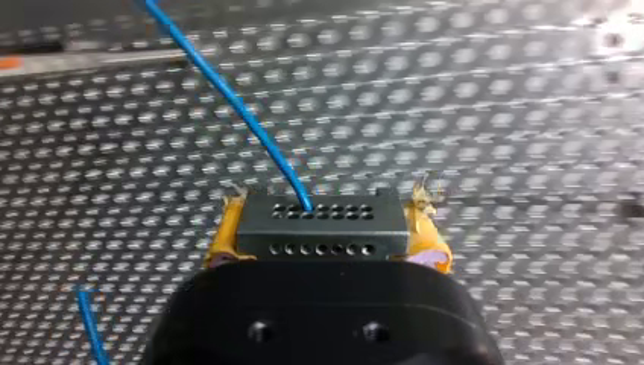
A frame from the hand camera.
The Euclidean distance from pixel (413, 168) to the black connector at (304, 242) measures 0.201 meters.
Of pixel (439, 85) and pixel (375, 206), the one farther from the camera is pixel (439, 85).
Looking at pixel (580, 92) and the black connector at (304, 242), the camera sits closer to the black connector at (304, 242).
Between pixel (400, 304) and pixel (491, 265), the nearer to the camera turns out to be pixel (400, 304).
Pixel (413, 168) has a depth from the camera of 0.302 meters.
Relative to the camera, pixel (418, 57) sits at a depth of 0.279 meters.
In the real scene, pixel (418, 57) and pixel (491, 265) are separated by 0.149 meters, point to point.
